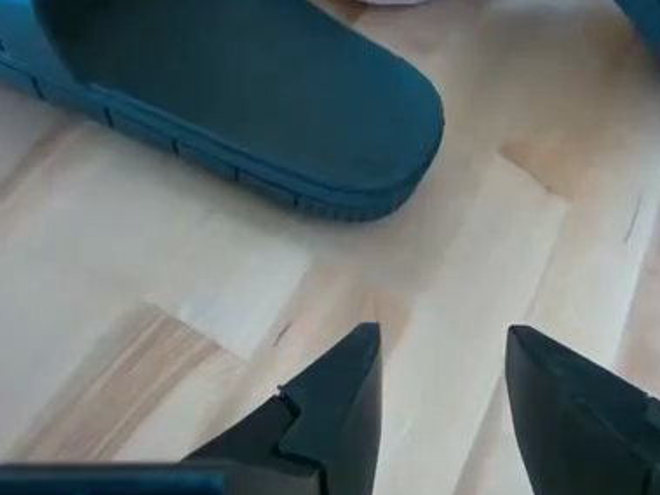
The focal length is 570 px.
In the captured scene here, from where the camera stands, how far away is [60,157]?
0.702ft

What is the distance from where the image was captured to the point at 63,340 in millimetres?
190

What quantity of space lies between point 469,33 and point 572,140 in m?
0.077

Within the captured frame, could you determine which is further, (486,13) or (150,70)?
(486,13)

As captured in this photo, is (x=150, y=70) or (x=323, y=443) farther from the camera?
(x=150, y=70)

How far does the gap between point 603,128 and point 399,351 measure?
0.171 m

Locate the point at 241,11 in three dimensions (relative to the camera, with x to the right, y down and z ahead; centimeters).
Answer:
(-3.4, -9.4, 22.9)

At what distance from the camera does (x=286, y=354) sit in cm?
20.7

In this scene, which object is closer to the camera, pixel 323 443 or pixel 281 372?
pixel 323 443

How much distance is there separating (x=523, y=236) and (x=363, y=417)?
0.191 metres

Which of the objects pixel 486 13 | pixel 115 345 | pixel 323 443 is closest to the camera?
pixel 323 443

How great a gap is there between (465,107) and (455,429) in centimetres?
15.1

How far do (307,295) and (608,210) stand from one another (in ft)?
0.518

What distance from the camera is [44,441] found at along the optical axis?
0.585 ft

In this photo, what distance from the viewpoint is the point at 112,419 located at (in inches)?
7.29

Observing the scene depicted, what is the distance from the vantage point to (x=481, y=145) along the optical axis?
26.4 cm

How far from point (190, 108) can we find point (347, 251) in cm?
7.9

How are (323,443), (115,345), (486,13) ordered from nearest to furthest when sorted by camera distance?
(323,443), (115,345), (486,13)

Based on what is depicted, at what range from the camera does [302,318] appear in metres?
0.214

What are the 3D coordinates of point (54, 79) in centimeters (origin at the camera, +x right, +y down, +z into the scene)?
(-9.0, -5.5, 19.6)

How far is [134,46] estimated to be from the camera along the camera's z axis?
8.29 inches

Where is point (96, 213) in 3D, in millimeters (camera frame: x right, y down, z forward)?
(-81, -12, 209)

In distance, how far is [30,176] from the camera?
20.8 centimetres
